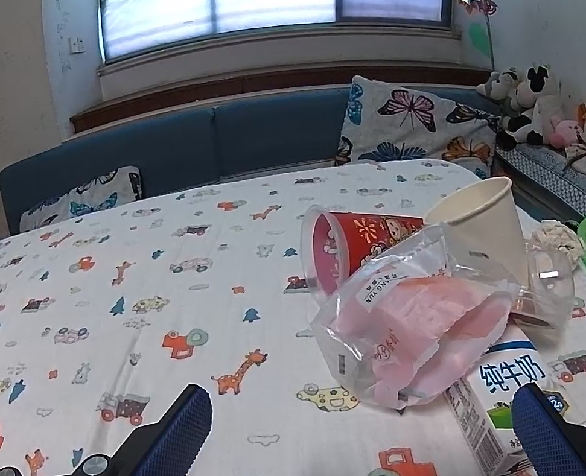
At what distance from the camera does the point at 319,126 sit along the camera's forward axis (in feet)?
4.349

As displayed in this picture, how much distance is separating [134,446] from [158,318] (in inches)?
11.63

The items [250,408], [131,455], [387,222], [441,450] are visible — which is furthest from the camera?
[387,222]

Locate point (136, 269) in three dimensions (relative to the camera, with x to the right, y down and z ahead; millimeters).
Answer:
(-200, 34, 442)

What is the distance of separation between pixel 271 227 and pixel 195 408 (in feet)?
1.294

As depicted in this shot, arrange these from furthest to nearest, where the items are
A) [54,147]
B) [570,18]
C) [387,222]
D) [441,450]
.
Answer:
1. [54,147]
2. [570,18]
3. [387,222]
4. [441,450]

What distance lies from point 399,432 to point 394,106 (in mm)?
1208

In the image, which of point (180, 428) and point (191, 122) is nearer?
point (180, 428)

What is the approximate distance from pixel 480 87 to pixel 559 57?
1.242 feet

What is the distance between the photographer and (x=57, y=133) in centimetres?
137.8

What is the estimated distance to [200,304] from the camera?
363 mm

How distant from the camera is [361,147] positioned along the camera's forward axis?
1259mm

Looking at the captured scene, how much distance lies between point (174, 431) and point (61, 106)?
1798mm

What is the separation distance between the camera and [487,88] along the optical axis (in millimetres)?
1303

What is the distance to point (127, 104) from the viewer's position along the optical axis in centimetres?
152.9

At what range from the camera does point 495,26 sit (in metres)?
1.422

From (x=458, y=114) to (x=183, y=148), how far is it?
1.029m

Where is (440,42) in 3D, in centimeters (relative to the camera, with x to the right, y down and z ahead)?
(80.2, -118.2, 184.6)

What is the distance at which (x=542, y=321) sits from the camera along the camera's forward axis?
0.750ft

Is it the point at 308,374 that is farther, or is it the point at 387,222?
the point at 387,222

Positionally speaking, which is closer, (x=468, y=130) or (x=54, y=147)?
(x=468, y=130)

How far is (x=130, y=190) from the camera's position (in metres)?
1.283

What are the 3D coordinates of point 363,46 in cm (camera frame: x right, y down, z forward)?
(34.5, -107.7, 185.4)
